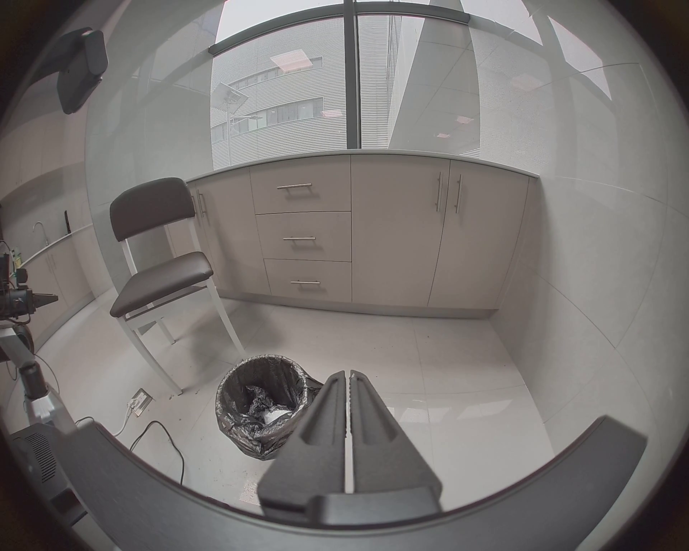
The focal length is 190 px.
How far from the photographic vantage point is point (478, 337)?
805 mm

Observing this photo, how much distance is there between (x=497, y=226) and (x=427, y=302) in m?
0.471

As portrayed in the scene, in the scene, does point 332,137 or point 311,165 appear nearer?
point 311,165

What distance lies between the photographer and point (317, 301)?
1.026m

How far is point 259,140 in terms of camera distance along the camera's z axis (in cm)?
110.6

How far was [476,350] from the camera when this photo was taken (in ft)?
2.407

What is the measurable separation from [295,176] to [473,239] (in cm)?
78.5

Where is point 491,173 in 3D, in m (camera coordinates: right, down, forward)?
(0.567, -0.397, 0.547)

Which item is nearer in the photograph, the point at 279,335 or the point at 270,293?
the point at 279,335

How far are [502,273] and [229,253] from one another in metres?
1.406

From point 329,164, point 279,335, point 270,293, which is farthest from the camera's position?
point 270,293

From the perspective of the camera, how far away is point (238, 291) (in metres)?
1.117

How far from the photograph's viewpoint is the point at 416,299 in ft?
2.828

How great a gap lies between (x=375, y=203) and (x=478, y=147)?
89.8cm

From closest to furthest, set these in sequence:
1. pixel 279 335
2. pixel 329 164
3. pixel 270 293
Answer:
pixel 329 164, pixel 279 335, pixel 270 293

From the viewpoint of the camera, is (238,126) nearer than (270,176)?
No

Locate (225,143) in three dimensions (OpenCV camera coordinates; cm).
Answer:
(-95.9, -106.4, 114.3)

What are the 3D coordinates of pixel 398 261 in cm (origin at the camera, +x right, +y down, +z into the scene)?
(23.5, -6.2, 78.8)

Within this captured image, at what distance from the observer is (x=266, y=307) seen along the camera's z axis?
43.04 inches

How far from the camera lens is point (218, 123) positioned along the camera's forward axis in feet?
3.501

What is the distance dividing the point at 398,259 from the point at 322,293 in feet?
1.358

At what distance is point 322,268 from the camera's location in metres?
0.869

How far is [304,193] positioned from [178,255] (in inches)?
39.66
